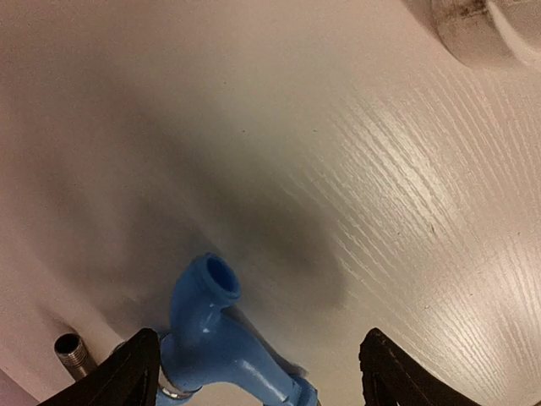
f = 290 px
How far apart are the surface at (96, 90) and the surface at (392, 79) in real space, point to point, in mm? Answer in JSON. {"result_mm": 99}
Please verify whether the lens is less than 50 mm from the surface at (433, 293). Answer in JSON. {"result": false}
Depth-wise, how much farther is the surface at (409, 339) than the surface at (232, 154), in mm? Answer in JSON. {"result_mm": 25}
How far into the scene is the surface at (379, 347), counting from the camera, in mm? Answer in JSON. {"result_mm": 79}
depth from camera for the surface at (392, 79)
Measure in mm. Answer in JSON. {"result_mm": 77}
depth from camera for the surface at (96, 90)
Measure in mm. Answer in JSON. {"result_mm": 86}
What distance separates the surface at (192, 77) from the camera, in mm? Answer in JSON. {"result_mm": 83}
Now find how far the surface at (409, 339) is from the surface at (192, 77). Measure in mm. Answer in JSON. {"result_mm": 146}
